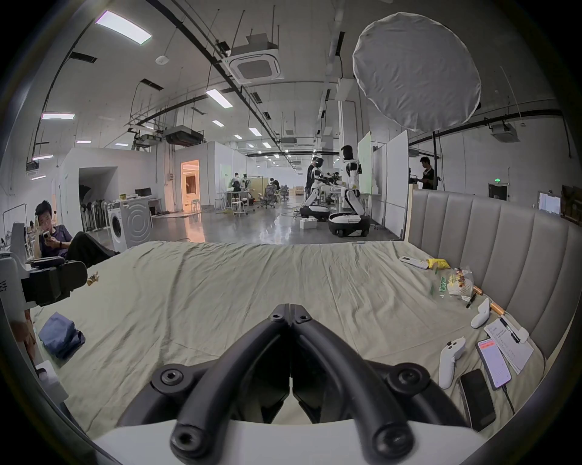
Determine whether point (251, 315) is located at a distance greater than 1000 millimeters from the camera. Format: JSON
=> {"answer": false}
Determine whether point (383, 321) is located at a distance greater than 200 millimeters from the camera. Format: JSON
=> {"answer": true}
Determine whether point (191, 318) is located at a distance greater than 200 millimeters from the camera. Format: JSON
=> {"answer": true}
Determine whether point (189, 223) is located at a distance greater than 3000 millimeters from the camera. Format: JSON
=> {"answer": true}
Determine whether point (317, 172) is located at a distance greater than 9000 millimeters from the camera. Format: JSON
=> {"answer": false}
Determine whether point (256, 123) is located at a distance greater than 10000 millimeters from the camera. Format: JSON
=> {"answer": false}
